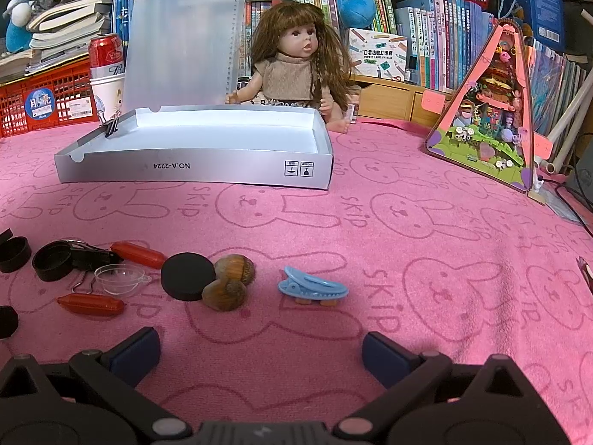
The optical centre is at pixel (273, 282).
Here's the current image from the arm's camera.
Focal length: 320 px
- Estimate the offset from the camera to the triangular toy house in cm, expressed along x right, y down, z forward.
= 32.3, -18.4, 35.8
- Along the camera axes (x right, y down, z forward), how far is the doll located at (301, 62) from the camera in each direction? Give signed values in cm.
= 6.2, -32.1, 45.2
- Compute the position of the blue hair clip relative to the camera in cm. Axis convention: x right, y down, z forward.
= 2.3, 1.6, 17.3
